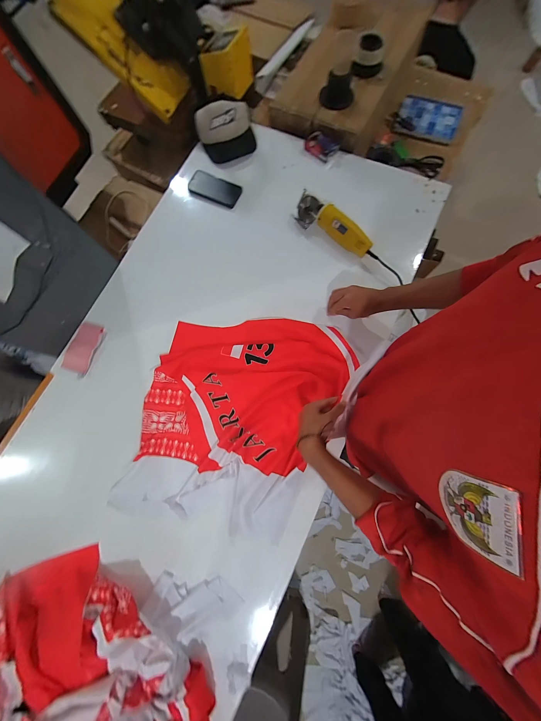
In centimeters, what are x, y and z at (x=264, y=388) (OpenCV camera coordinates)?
(-1.6, 7.2, 63.5)

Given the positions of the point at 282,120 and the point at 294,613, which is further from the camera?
the point at 294,613

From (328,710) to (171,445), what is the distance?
1.530 meters

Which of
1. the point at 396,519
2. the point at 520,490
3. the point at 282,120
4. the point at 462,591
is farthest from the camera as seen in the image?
the point at 282,120

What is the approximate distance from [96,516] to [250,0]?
75.00 inches

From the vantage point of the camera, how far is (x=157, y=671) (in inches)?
18.62

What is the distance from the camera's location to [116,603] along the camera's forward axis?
19.83 inches

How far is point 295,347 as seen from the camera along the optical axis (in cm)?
64.7

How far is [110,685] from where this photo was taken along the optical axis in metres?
0.458

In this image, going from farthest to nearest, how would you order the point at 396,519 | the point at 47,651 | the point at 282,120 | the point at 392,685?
the point at 392,685 > the point at 282,120 > the point at 47,651 > the point at 396,519

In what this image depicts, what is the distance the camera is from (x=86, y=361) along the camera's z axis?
655mm

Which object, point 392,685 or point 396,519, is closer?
point 396,519

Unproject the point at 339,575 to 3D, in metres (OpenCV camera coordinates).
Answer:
(0.346, 1.074, 1.226)

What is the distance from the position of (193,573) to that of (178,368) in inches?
18.89

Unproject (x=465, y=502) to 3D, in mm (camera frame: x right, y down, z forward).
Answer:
(164, 120, 206)

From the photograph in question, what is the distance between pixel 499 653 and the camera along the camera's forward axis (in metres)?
0.176

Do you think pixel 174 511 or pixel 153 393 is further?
pixel 153 393

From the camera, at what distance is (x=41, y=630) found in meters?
0.504

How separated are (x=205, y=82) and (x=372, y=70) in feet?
1.753

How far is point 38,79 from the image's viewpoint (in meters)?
0.681

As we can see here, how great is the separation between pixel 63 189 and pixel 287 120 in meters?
0.794

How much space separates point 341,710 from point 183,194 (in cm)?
218.8

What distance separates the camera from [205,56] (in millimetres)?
745
